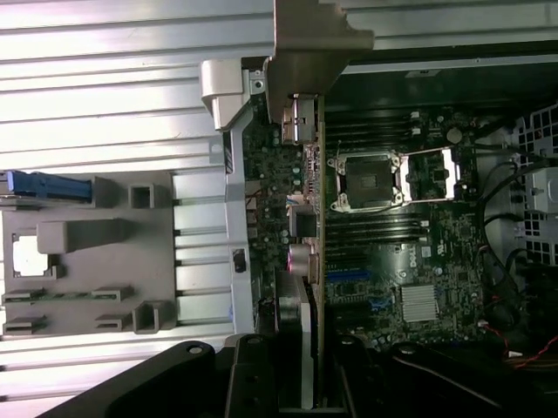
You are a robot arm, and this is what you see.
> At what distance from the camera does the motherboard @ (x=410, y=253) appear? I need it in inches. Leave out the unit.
17.2
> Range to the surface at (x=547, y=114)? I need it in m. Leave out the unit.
0.399
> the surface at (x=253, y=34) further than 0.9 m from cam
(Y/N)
N.
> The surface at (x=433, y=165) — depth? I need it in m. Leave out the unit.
0.437
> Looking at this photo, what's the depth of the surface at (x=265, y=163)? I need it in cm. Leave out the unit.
43.4
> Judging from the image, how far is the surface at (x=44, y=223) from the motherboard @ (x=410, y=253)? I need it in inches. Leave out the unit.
15.8
